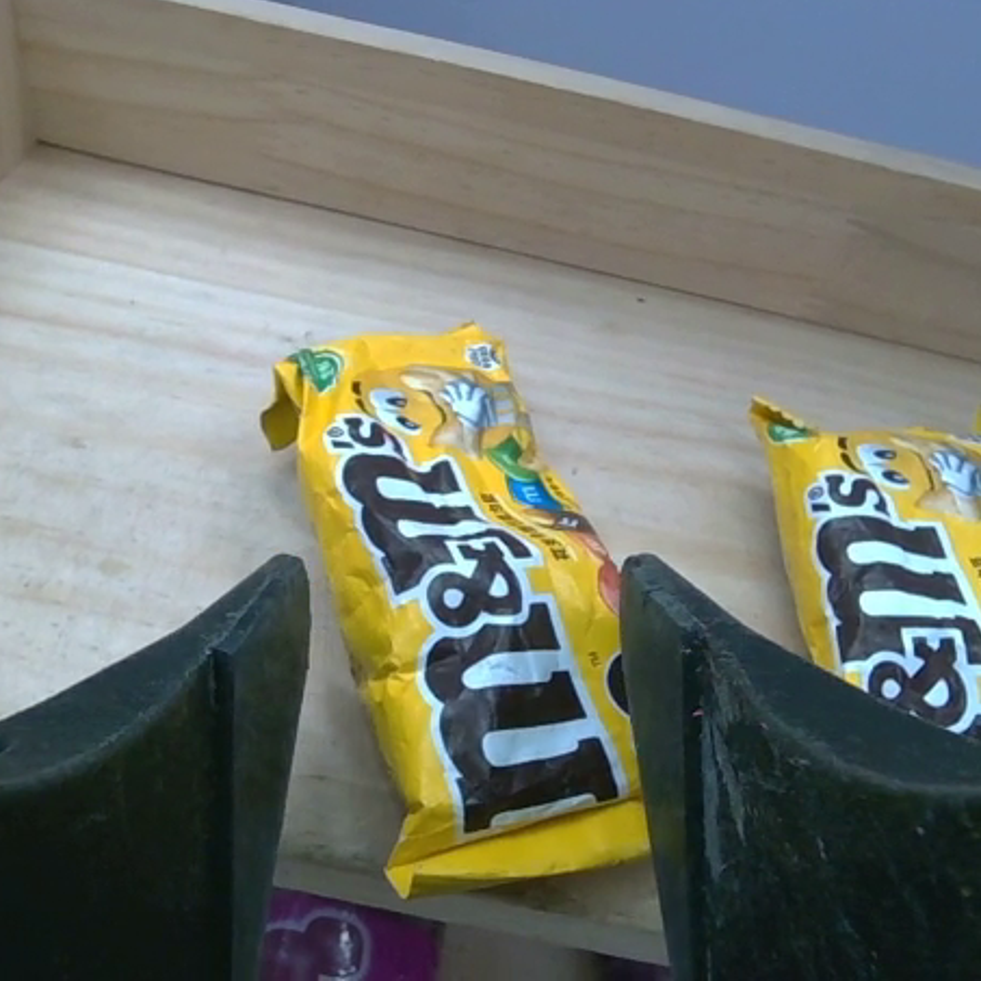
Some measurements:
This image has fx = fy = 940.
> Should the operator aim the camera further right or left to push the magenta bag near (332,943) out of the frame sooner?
right
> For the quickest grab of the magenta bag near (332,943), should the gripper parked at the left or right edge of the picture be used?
left
